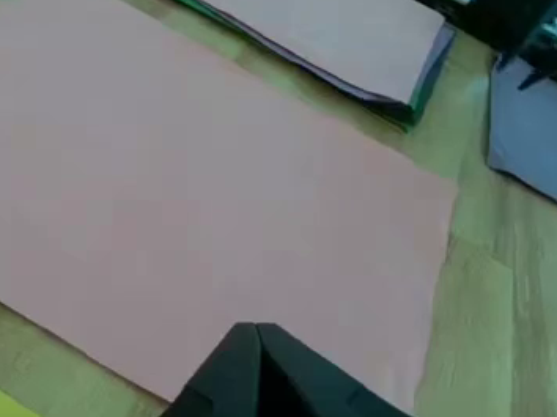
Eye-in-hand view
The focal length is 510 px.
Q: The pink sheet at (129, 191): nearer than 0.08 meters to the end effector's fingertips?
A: no
